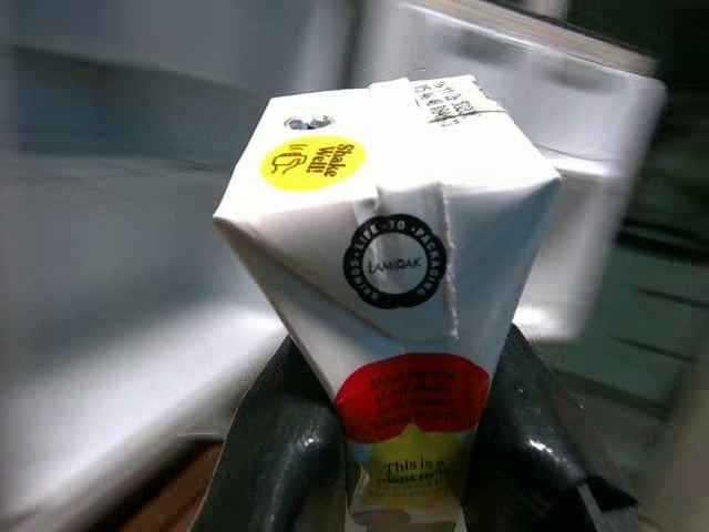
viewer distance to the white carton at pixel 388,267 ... 6 cm
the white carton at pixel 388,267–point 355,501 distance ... 4 cm
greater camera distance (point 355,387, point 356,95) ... Point 356,95
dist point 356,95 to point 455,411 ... 6 cm
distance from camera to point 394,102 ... 8 cm
